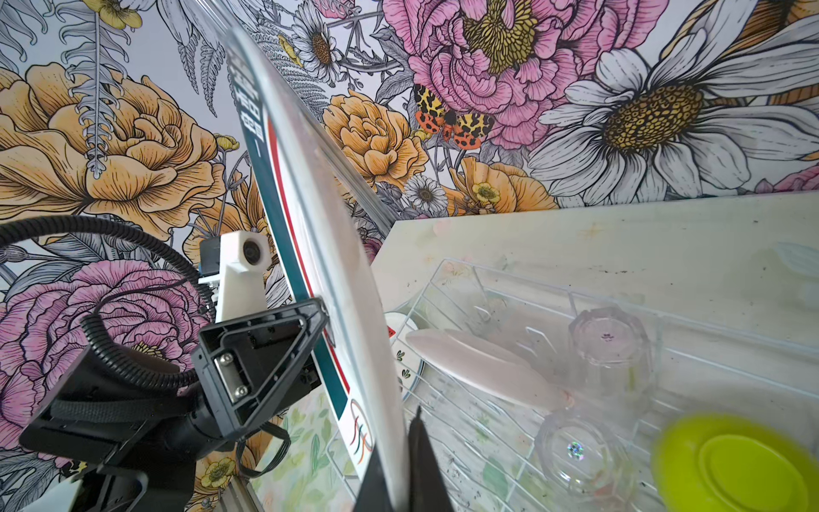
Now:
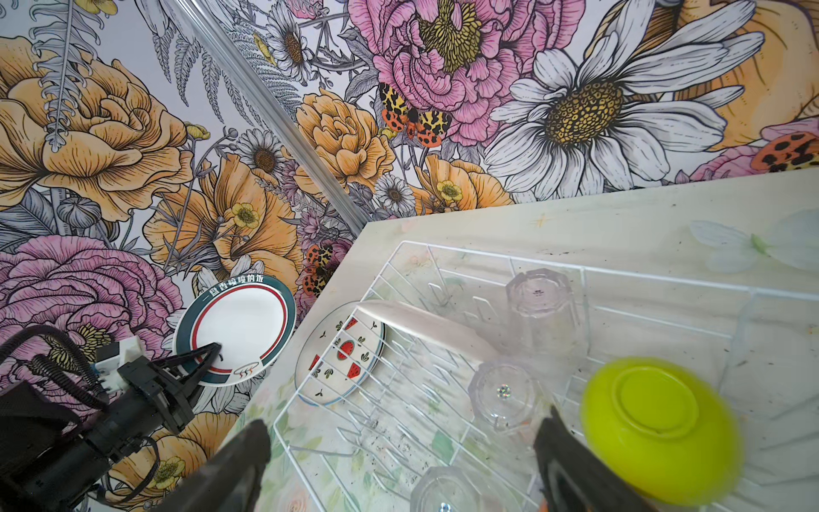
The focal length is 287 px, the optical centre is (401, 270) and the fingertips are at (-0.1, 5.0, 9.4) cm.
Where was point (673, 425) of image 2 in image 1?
[776, 508]
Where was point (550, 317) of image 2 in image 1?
[623, 368]
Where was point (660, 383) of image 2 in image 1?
[760, 457]
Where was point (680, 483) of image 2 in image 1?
out of view
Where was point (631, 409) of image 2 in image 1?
[722, 481]
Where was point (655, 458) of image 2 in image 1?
out of view
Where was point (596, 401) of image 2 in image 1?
[677, 462]
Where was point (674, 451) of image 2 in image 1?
out of view
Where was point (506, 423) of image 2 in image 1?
[581, 488]
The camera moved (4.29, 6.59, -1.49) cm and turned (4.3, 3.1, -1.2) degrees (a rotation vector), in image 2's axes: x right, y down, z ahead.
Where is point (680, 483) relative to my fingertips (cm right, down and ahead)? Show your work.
Same point in image 1: out of view, so can't triangulate
Estimated depth ≈ 20.1 cm
Right of the camera ≈ 19.7 cm
Down from the camera ≈ 13.9 cm
Offset = (right, down, depth) - fingertips = (19.7, 13.9, 20.1) - (-0.1, 5.0, 9.4) = (19.8, 8.9, 10.7) cm
Is that point where the fingertips would close? no
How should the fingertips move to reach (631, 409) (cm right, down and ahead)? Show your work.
Same point in image 1: (722, 481)
Lens distortion: small
Without the rotation = (722, 481) rotated by (-4.3, -3.1, 1.2) degrees = (702, 509)
Parallax in y = 509 - 409 = 100 px
Pixels from centre = 509 - 270 = 239 px
Depth = (focal length · move down - pixels from centre · move ahead) / parallax = (287 · 6.59 - 239 · (-1.49)) / 100 = (1891.33 - (-356.11)) / 100 = 2247.44 / 100 = 22.5 cm
Right of the camera ≈ 18.1 cm
Down from the camera ≈ 10.2 cm
Offset = (right, down, depth) - fingertips = (18.1, 10.2, 22.5) - (-0.1, 5.0, 9.4) = (18.2, 5.2, 13.1) cm
Is that point where the fingertips would close? no
